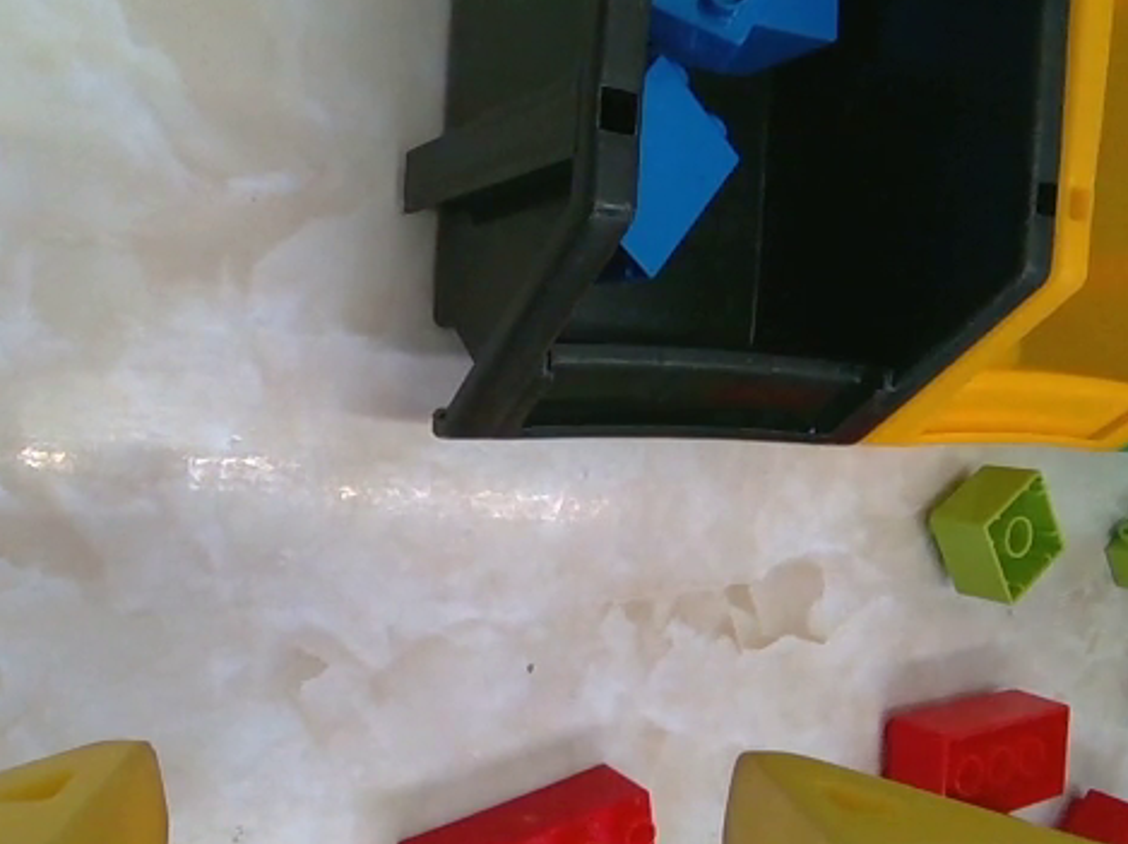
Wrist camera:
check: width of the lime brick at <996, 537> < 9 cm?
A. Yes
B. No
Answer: A. Yes
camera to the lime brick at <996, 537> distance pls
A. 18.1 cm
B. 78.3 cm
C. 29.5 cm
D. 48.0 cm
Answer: C. 29.5 cm
